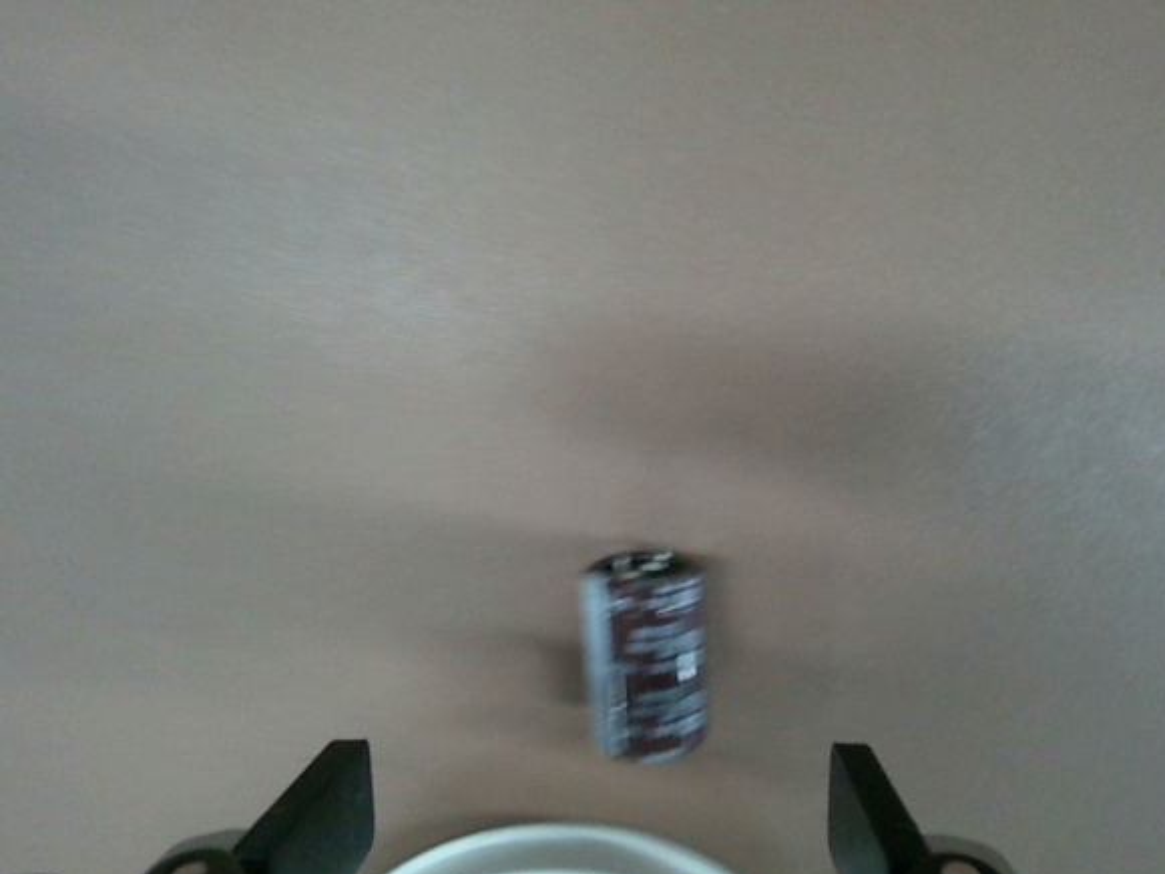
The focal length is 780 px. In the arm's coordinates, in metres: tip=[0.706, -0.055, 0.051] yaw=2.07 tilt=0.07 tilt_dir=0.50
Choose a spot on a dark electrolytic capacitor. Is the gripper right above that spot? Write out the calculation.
Dark electrolytic capacitor: pixel (645, 593)
Where the gripper would land: (607, 727)
Gap right in the picture: about 0.010 m
Gap up in the picture: about 0.035 m
Picture right, in the arm's axes = (cos(yaw), sin(yaw)) = (cos(2.07), sin(2.07)) = (-0.479, 0.878)
Picture up, in the arm's axes = (-sin(yaw), cos(yaw)) = (-0.878, -0.479)
Move = gap right * picture right + gap up * picture up = 0.010 * (-0.479, 0.878) + 0.035 * (-0.878, -0.479) = (-0.036, -0.008) m
Goal = tip + move = (0.706, -0.055) + (-0.036, -0.008) = (0.670, -0.063) m
Distance to move = sqrt((-0.036)^2 + (-0.008)^2) = 0.037 m
Lined up (within 0.02 m)? 0.037 >= 0.02, so no
